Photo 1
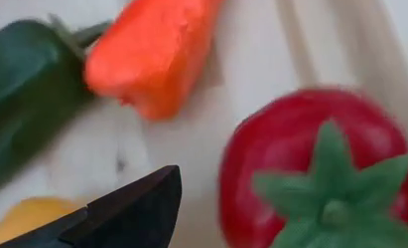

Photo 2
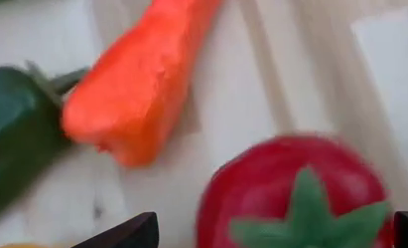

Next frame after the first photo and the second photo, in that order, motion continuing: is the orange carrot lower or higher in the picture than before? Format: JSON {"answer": "lower"}
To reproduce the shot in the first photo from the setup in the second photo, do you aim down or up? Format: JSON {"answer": "down"}
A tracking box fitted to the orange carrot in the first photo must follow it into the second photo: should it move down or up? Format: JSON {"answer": "down"}
